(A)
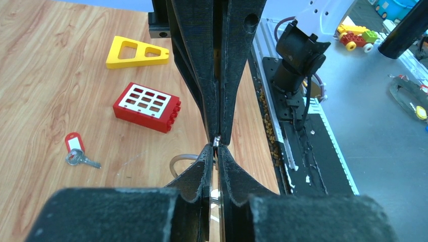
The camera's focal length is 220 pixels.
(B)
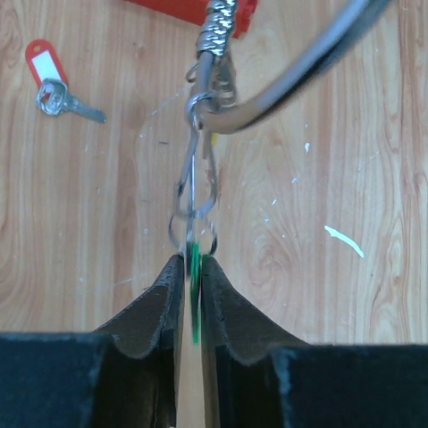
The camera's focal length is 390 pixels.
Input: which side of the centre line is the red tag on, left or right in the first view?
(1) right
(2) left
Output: (2) left
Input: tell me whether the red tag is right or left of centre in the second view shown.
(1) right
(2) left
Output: (2) left
